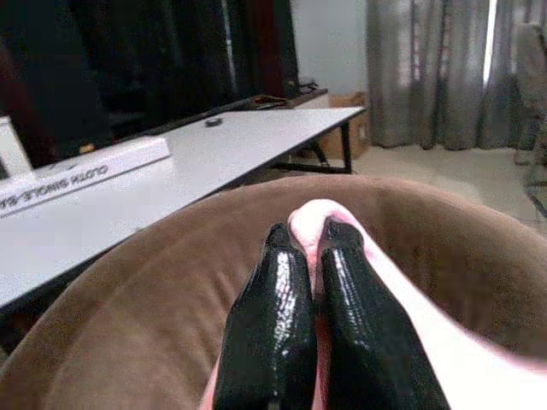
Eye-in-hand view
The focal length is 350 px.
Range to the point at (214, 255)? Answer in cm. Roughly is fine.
56
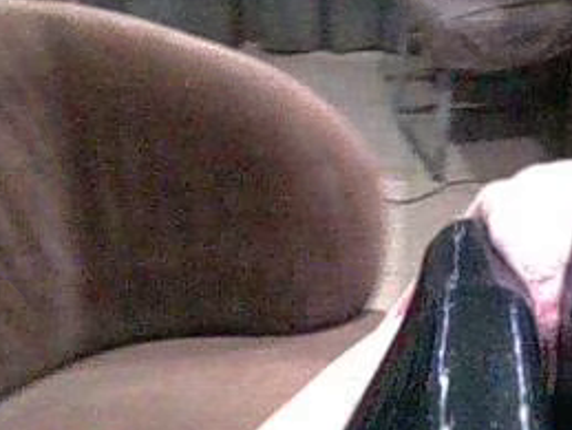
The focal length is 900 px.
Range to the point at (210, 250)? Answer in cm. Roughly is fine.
93
